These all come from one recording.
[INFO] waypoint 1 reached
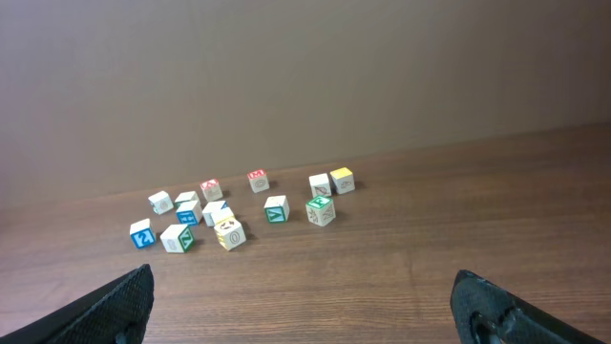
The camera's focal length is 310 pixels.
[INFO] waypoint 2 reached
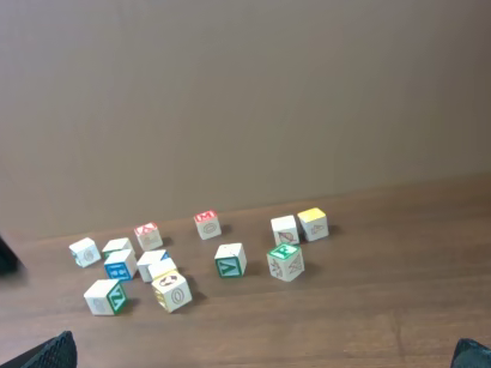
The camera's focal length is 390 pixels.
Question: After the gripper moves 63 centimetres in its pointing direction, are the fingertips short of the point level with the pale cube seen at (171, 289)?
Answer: no

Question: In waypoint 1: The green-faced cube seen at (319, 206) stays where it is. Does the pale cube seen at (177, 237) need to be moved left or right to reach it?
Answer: right

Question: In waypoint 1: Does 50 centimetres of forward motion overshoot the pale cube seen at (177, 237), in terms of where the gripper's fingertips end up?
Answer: yes

